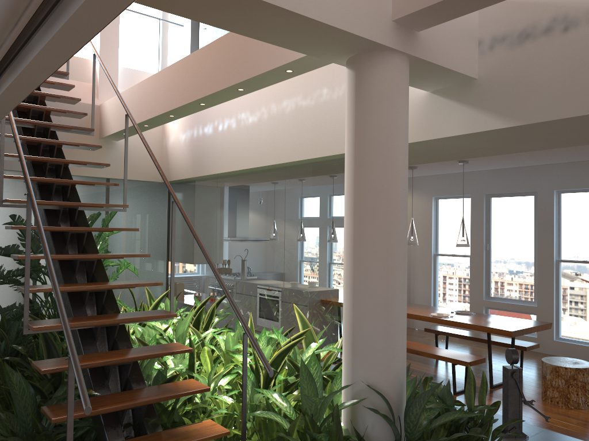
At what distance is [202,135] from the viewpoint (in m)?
5.50

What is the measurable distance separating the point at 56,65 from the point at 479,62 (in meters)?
2.25

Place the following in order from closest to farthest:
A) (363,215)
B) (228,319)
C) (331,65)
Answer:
(363,215) → (331,65) → (228,319)

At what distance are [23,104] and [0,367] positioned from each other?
205cm

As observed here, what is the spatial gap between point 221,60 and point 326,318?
2157 millimetres

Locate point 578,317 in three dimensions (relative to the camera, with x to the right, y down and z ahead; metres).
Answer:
(3.91, 1.34, 7.02)

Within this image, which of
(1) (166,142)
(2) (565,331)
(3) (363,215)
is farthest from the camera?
(2) (565,331)

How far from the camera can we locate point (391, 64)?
8.29 ft

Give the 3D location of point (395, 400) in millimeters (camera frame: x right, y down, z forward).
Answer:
(495, 884, 2500)

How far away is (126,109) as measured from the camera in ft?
12.1

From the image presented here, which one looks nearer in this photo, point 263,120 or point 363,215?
point 363,215

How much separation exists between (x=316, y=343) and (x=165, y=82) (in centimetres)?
261

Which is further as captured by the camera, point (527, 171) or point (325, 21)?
point (527, 171)

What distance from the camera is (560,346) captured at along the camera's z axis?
7.12 m

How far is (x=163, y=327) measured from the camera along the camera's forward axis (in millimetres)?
4146

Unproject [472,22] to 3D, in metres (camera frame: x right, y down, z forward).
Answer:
(1.02, -1.14, 2.93)

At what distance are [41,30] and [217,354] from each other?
309 cm

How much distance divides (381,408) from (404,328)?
40cm

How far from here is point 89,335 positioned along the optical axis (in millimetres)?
2771

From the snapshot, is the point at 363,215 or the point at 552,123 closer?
the point at 363,215

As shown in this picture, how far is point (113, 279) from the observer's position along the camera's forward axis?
4687 mm

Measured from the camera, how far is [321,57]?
264 cm

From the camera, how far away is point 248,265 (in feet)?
16.4
